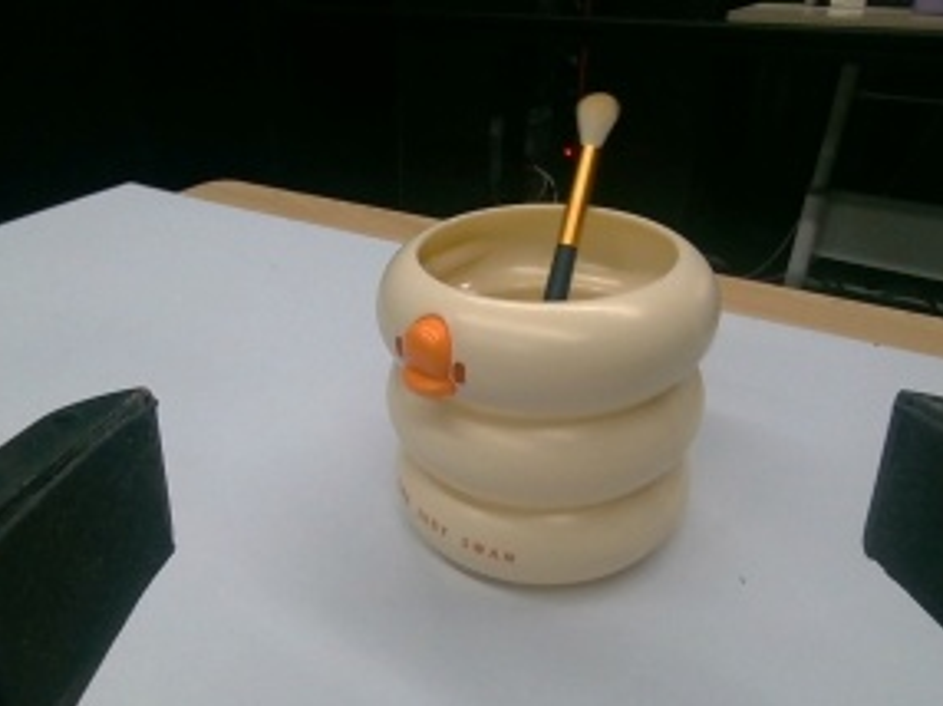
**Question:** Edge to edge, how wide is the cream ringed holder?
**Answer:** 9.6 cm

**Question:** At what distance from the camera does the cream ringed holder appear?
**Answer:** 18.9 cm

